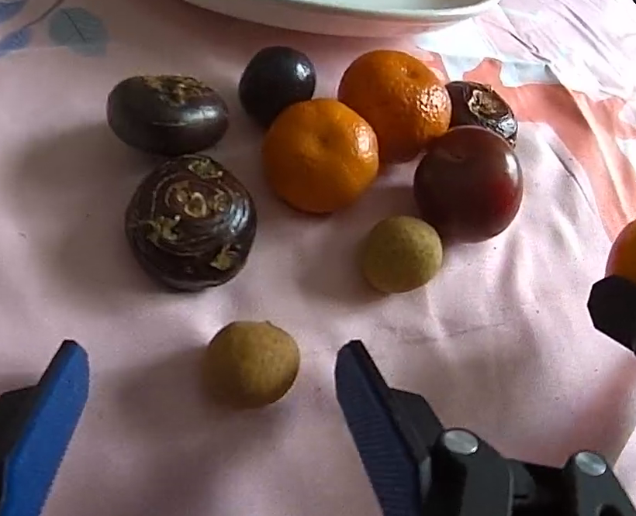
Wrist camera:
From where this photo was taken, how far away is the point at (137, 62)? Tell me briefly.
Looks like 0.176 metres.
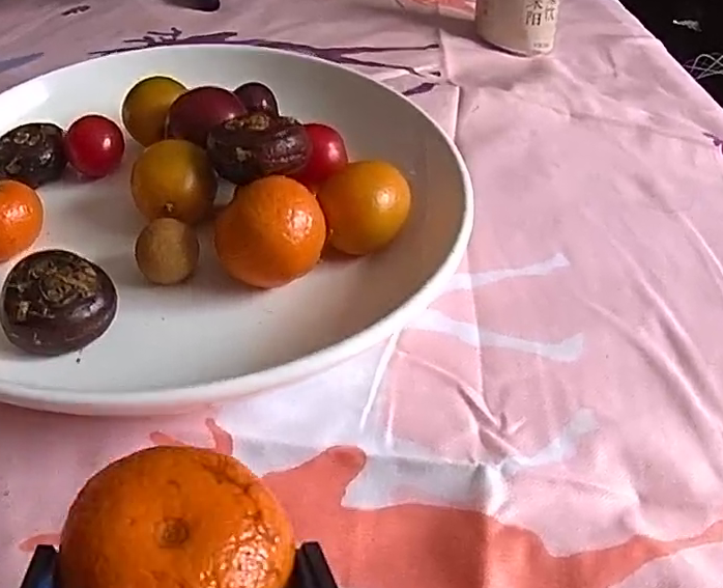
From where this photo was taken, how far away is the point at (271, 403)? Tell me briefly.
Looks like 0.205 metres.
